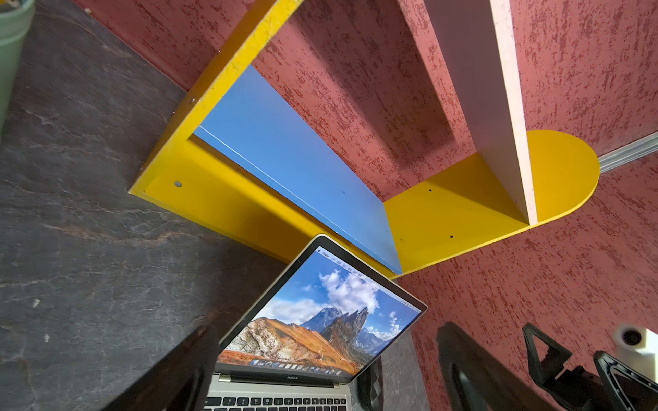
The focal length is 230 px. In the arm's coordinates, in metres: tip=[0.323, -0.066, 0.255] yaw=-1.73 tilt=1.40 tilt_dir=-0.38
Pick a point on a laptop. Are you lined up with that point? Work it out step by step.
Laptop: pixel (330, 314)
Spot straight below the gripper: (102, 406)
Offset right in the picture ≈ 0.160 m
Offset up in the picture ≈ 0.094 m
Picture right, in the arm's axes = (cos(yaw), sin(yaw)) = (cos(-1.73), sin(-1.73)) = (-0.159, -0.987)
Picture up, in the arm's axes = (-sin(yaw), cos(yaw)) = (0.987, -0.159)
Move = offset right × picture right + offset up × picture up = 0.160 × (-0.159, -0.987) + 0.094 × (0.987, -0.159) = (0.067, -0.173) m
Goal = tip + move = (0.323, -0.066) + (0.067, -0.173) = (0.390, -0.239) m
Length of the move = √(0.067² + (-0.173)²) = 0.186 m
Lined up (within 0.02 m)? 0.186 ≥ 0.02, so no
